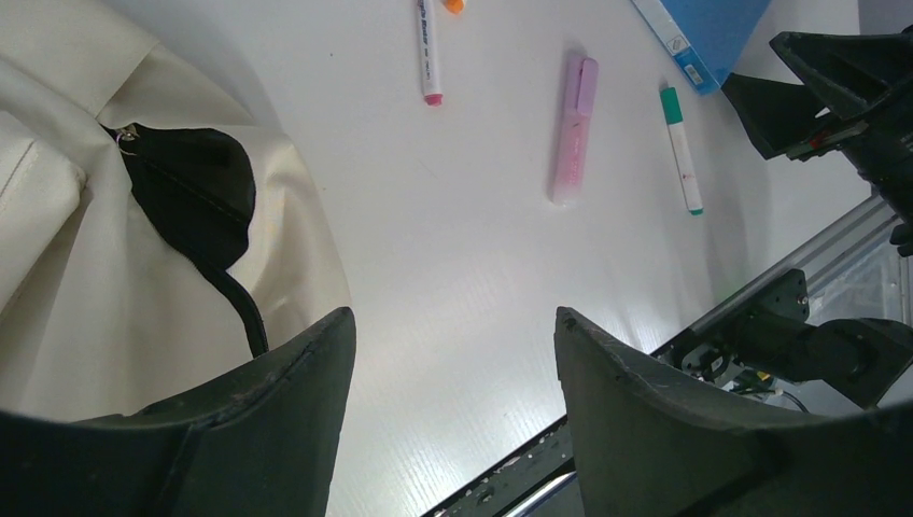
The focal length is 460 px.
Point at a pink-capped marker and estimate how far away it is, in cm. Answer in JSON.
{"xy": [581, 67], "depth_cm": 35.8}
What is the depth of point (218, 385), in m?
0.085
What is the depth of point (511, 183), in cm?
36.7
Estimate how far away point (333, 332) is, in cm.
12.1
